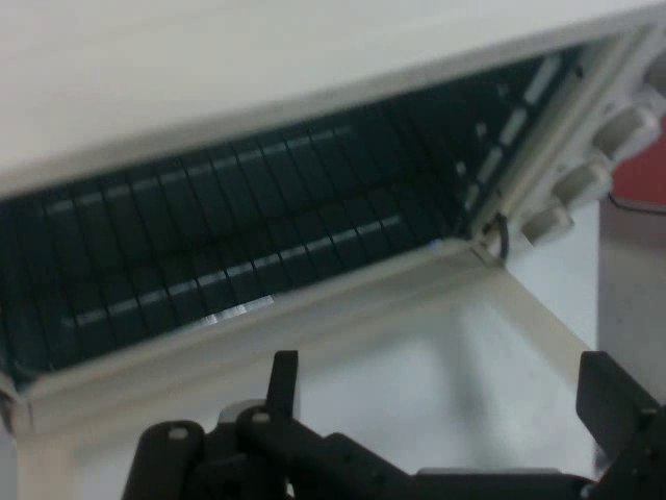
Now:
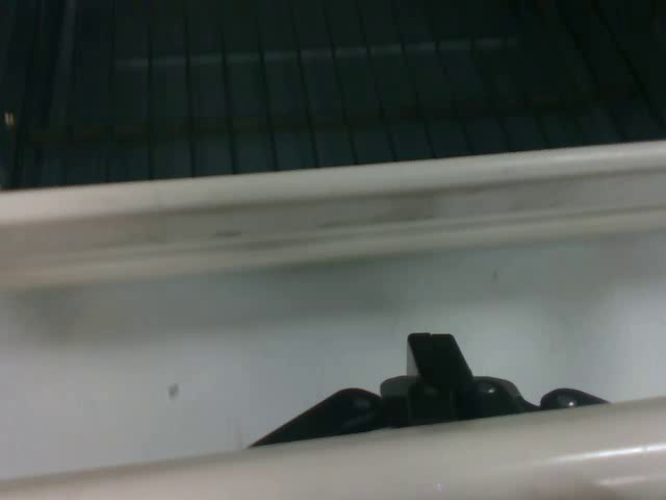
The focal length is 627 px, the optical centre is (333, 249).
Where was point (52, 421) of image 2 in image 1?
out of view
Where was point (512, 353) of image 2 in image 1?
[387, 375]
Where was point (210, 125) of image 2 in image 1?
[135, 248]
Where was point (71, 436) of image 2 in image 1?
out of view
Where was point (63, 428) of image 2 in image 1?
out of view
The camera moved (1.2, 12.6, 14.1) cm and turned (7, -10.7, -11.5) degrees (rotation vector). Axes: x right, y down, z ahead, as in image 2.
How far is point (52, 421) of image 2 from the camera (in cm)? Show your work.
In image 1: out of view, so can't triangulate
Depth by eye ≈ 32.4 cm
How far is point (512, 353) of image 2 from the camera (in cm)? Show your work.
In image 1: (387, 375)
Lens distortion: small
Without the rotation = (387, 375) rotated by (-7, 10.7, 11.5) degrees = (475, 483)
Disparity in y = 483 - 353 = 130 px
Pixels from centre = 483 - 249 = 234 px
Depth = (focal length * move down - pixels from centre * move ahead) / disparity = (627 * 12.6 - 234 * 14.1) / 130 = (7900.2 - 3299.4) / 130 = 4600.8 / 130 = 35.4 cm
